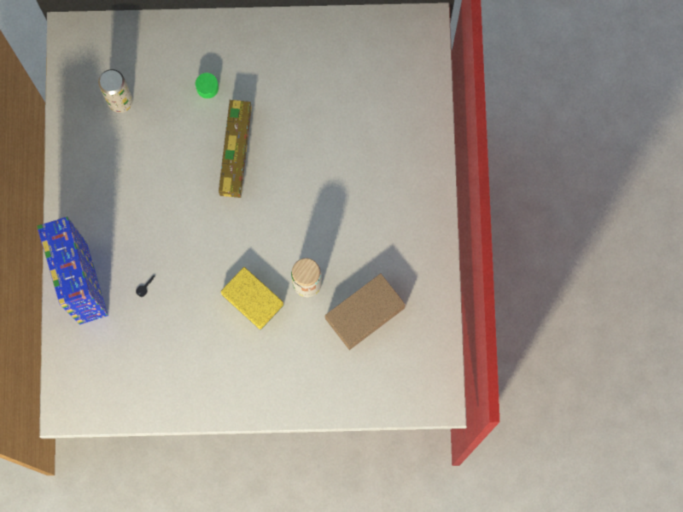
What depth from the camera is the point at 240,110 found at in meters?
3.203

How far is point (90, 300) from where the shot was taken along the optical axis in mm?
2977

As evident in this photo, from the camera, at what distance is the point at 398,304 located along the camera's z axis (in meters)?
3.107

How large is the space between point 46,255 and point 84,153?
356 millimetres

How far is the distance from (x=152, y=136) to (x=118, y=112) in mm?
89

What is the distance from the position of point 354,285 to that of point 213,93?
1.646ft

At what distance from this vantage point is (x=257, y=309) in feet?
10.242

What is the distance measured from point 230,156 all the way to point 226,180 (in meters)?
0.052

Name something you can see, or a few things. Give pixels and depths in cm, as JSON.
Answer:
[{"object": "box", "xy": [72, 270], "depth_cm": 293.8}, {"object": "jar", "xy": [306, 277], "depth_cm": 304.6}]

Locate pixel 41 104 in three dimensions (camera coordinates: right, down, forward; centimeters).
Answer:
(-75.8, -38.3, 390.4)

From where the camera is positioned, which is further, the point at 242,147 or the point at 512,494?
the point at 512,494

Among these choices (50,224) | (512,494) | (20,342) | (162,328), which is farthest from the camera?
(512,494)

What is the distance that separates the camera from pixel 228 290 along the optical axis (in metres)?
3.130

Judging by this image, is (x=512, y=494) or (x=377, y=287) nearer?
(x=377, y=287)

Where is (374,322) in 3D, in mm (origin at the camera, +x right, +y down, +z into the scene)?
(66, 133, 3100)

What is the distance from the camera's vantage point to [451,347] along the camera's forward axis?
3.139 m

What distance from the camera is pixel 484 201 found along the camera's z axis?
3.024 meters

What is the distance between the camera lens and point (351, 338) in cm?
309.3
